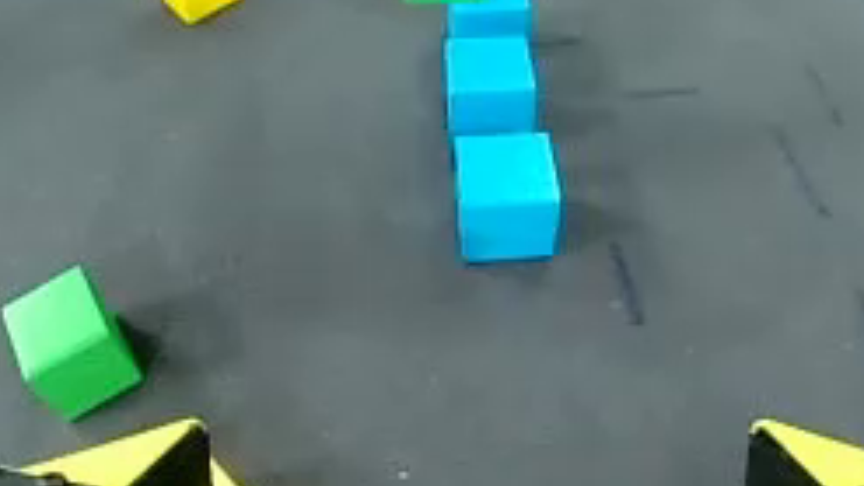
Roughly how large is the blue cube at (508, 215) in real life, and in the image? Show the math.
True span ≈ 4.0 cm
Endpoints: (508, 134), (508, 260)
Span in the image = 260 - 134 = 126 px
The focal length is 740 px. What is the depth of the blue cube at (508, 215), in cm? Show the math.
Depth = focal length · true span / span in the image = 740 · 4.0 / 126 = 23.5 cm
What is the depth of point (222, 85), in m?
0.294
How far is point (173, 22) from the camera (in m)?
0.323
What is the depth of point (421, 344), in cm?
21.9
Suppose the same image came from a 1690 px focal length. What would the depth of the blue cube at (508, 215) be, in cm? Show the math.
Depth = focal length · true span / span in the image = 1690 · 4.0 / 126 = 53.7 cm
